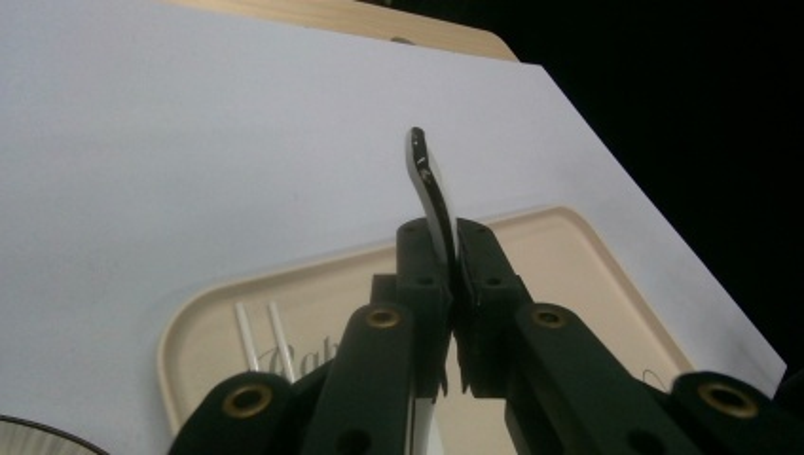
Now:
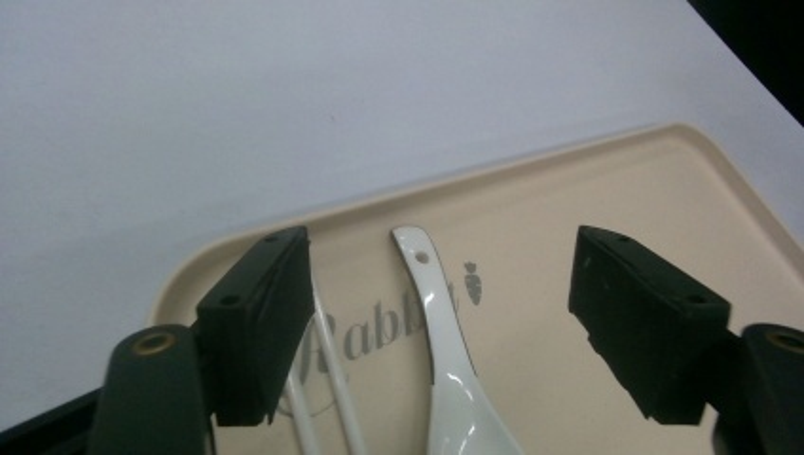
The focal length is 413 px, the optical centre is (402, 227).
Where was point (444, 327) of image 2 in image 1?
hidden
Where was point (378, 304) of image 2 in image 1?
[327, 338]
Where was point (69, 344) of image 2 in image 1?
[93, 363]
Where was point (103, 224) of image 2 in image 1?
[119, 273]
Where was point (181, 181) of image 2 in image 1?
[179, 241]
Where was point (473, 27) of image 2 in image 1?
[406, 126]
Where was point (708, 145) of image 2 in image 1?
[582, 223]
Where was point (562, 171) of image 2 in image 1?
hidden
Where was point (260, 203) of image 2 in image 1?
[239, 260]
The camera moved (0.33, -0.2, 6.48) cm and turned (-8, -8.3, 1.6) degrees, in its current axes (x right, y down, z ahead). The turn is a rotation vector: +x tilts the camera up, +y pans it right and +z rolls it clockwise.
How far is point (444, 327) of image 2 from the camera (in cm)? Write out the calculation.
Same point in image 1: hidden, so can't triangulate
Depth by eye ≈ 16.1 cm
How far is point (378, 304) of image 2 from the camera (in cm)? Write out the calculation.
Same point in image 1: (327, 338)
Lens distortion: small
Without the rotation = (327, 338) rotated by (8, 8.3, -1.6) degrees = (391, 278)
Parallax in y = 278 − 304 = -26 px
Pixels from centre = 278 − 227 = 51 px
Depth = (focal length × move down − pixels from centre × move ahead) / parallax = (413 × (-0.2) − 51 × 6.48) / (-26) = (-82.6 − 330.48) / (-26) = -413.08 / (-26) = 15.9 cm
